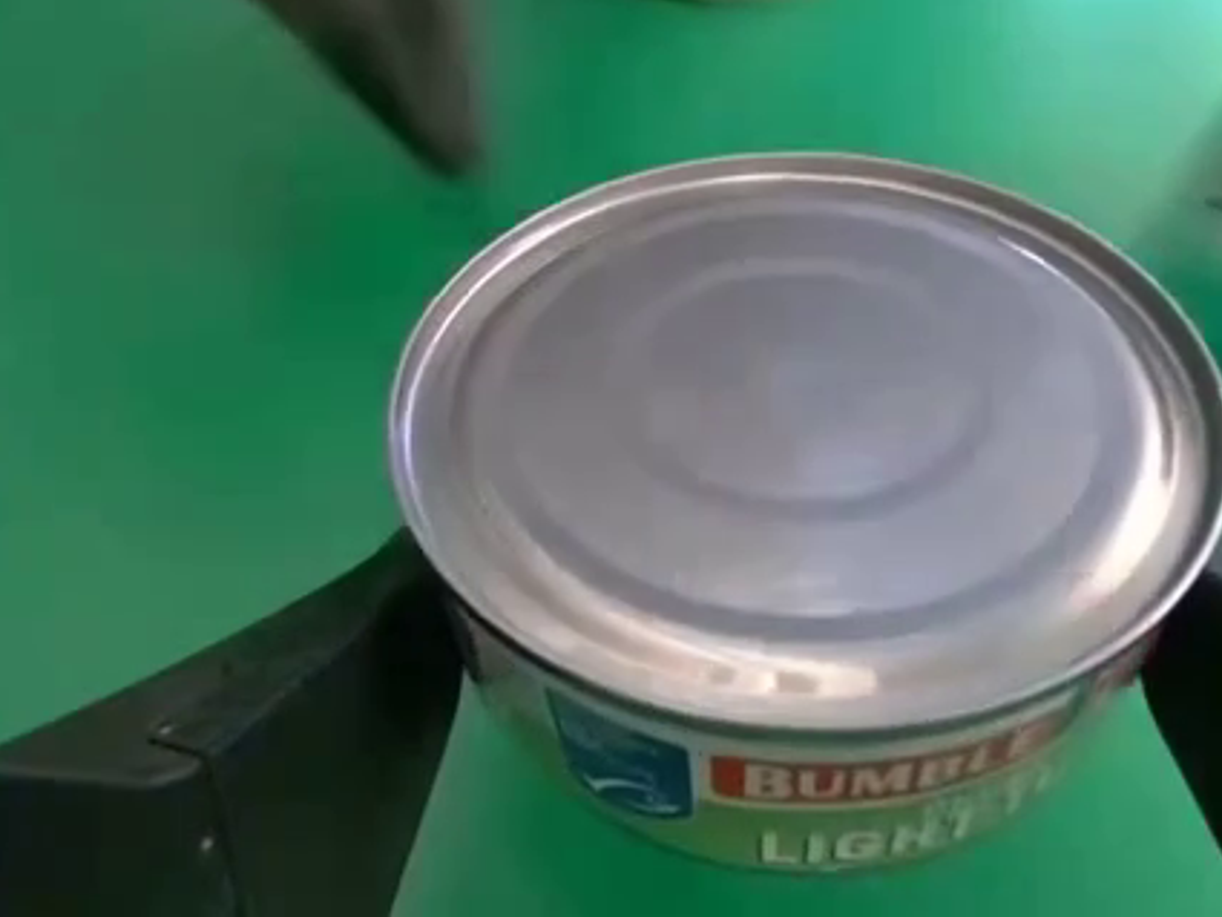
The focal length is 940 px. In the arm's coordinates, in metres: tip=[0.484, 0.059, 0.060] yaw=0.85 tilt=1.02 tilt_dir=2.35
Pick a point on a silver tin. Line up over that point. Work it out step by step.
Silver tin: pixel (806, 484)
Spot straight below the gripper: (797, 561)
Gap right in the picture: about -0.004 m
Gap up in the picture: about -0.005 m, ignoring height (the point only appears above the landing spot because of the viewpoint)
Picture right, in the arm's axes = (cos(yaw), sin(yaw)) = (cos(0.85), sin(0.85)) = (0.660, 0.751)
Picture up, in the arm's axes = (-sin(yaw), cos(yaw)) = (-0.751, 0.660)
Move = gap right * picture right + gap up * picture up = -0.004 * (0.660, 0.751) + (-0.005) * (-0.751, 0.660) = (0.001, -0.006) m
Target = tip + move = (0.484, 0.059) + (0.001, -0.006) = (0.485, 0.053) m
Distance to move = sqrt(0.001^2 + (-0.006)^2) = 0.006 m
Already lined up (within 0.02 m)? 0.006 < 0.02, so yes
